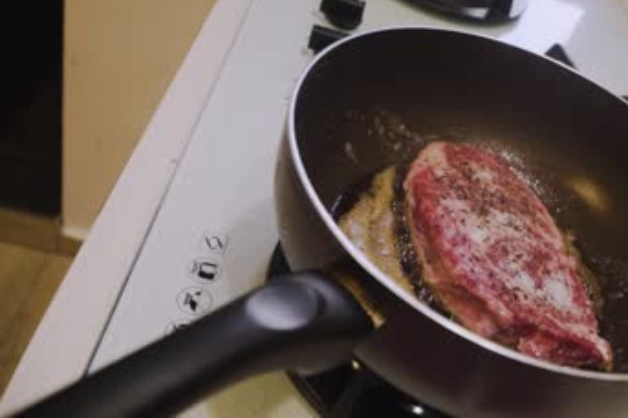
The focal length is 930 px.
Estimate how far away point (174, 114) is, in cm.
54.2
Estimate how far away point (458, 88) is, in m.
0.580
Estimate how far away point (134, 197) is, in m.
0.487
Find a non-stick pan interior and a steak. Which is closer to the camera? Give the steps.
Non-stick pan interior: pixel (559, 154), depth ≈ 59.5 cm
Steak: pixel (498, 257), depth ≈ 48.2 cm
Compare the depths: 48.2 < 59.5
Closer: steak
